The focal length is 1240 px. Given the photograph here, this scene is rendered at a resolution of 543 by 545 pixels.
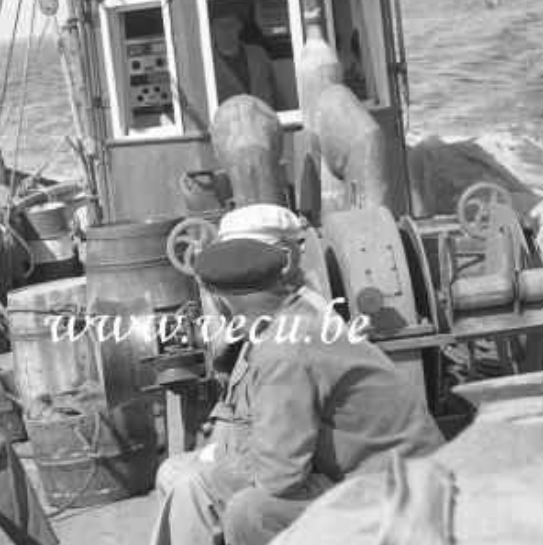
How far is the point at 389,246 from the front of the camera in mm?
5605

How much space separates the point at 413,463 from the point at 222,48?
7.96 metres

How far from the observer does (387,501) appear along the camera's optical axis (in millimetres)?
2287

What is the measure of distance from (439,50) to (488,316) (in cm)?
4433

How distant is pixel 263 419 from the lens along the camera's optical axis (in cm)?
361

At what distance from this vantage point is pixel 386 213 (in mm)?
5792

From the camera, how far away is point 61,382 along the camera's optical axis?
744 centimetres

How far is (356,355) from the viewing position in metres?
3.67

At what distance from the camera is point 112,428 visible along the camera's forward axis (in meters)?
6.55

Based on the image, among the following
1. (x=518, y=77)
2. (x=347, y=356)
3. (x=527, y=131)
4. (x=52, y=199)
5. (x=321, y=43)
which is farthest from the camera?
(x=518, y=77)

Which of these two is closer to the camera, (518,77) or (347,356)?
(347,356)

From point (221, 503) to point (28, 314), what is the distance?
3793 millimetres

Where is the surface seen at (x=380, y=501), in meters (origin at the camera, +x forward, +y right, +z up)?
(2.61, 0.22, -0.48)

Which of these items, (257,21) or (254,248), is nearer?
(254,248)

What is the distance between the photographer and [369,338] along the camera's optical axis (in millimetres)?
5296

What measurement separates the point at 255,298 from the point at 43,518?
1428 mm

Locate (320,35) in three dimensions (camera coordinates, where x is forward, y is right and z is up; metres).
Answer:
(9.37, 0.37, 1.79)

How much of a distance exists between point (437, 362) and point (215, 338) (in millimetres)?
1396

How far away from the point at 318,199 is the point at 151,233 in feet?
4.31

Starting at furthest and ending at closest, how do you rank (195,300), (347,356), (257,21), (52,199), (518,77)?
(518,77), (52,199), (257,21), (195,300), (347,356)

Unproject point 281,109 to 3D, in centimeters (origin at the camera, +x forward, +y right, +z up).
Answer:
(1124, 9, 149)

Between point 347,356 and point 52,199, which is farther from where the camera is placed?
point 52,199

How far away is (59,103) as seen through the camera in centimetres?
3839
